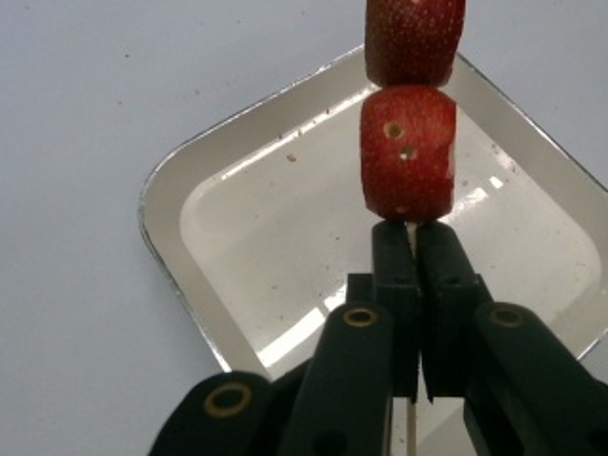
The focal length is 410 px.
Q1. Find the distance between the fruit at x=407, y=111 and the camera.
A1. 3.4 inches

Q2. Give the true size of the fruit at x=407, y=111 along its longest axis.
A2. 1.2 inches

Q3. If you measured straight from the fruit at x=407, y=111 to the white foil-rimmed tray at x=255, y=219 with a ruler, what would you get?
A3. 3.8 inches

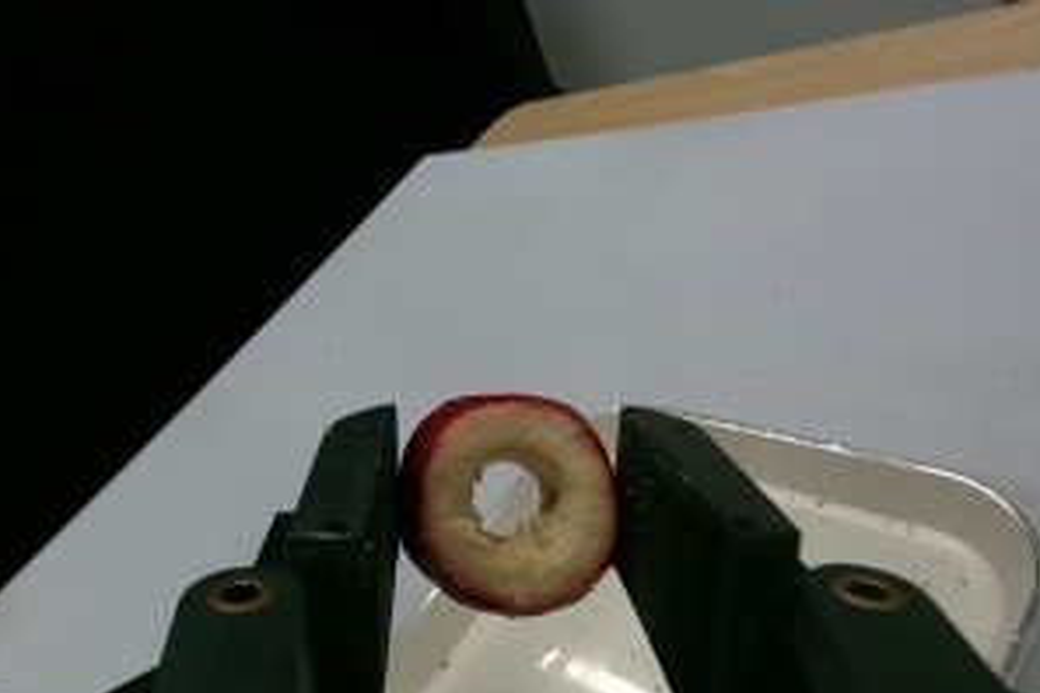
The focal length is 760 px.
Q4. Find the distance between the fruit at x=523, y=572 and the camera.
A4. 3.2 inches

